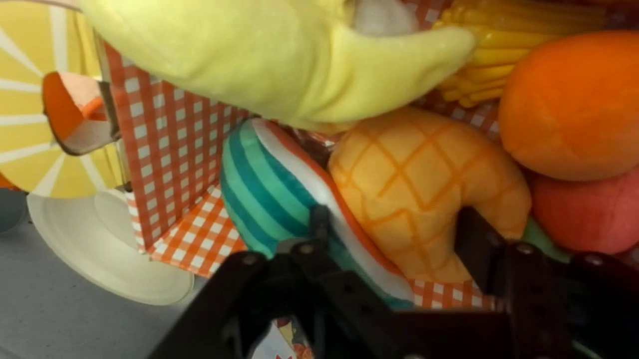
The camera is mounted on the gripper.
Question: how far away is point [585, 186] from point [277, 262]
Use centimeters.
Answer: 13.7 cm

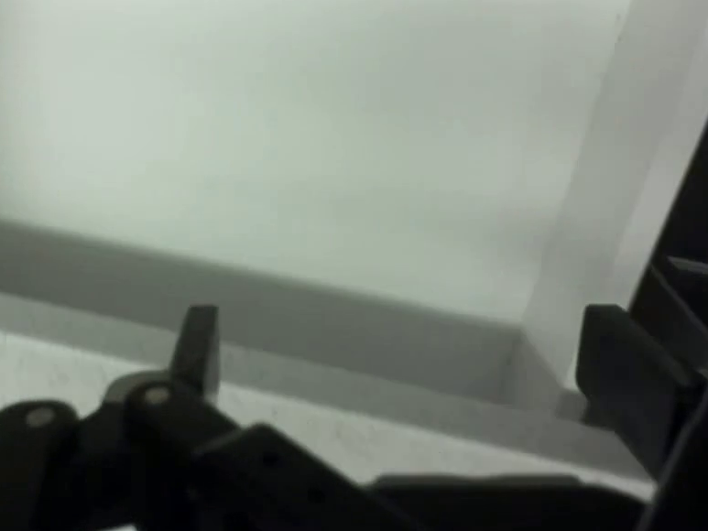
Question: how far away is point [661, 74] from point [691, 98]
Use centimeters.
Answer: 2.5 cm

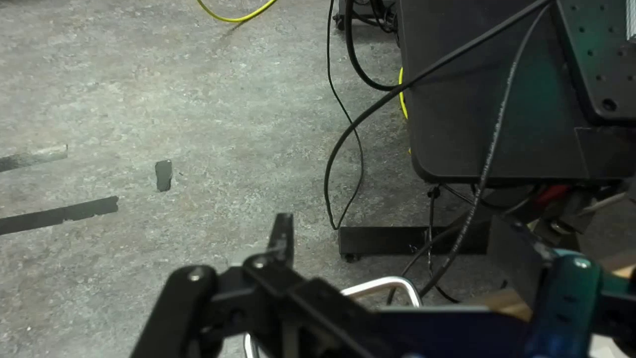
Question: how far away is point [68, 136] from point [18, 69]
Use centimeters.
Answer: 32.7 cm

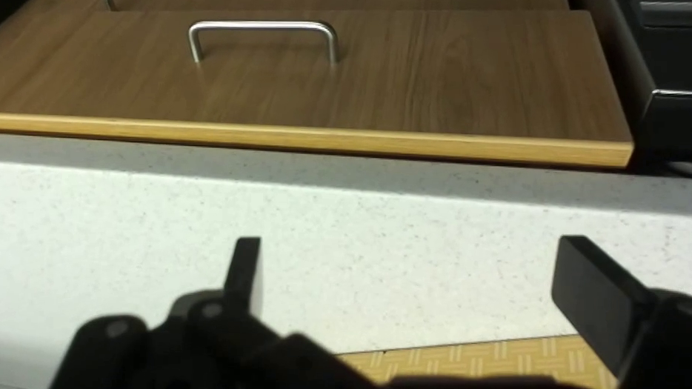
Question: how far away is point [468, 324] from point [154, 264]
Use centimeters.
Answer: 22.6 cm

